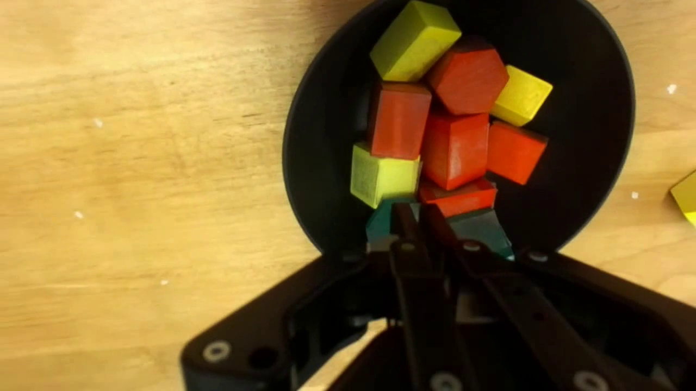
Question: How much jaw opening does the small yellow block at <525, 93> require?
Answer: approximately 0.022 m

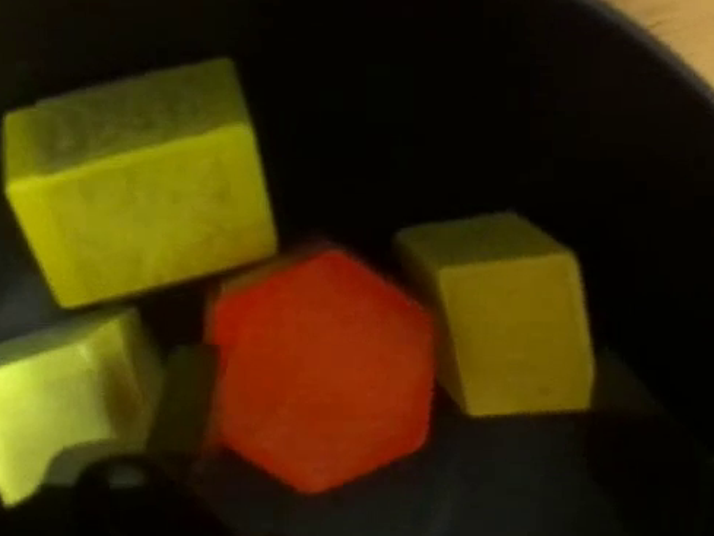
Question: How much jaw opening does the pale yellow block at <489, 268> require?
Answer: approximately 0.021 m

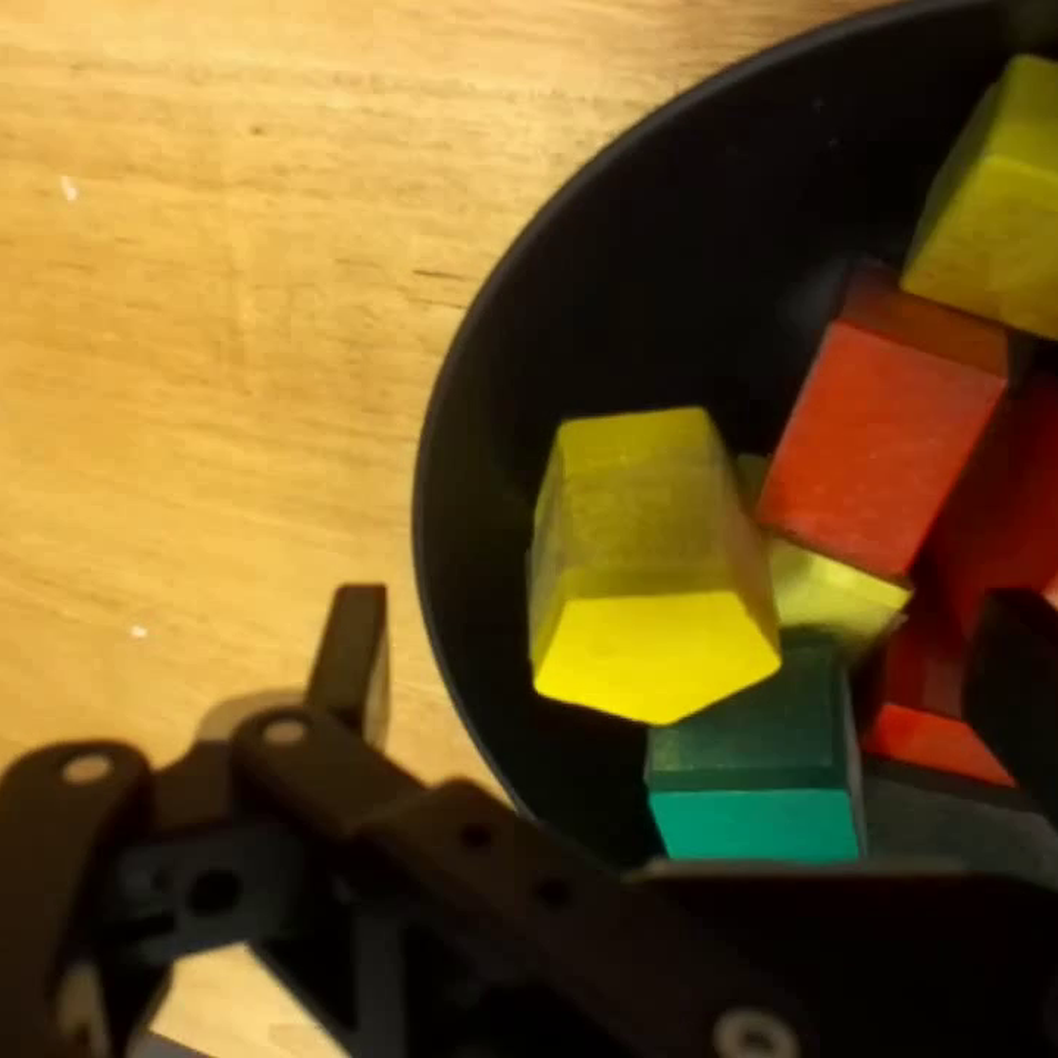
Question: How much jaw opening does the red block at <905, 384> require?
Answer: approximately 0.027 m

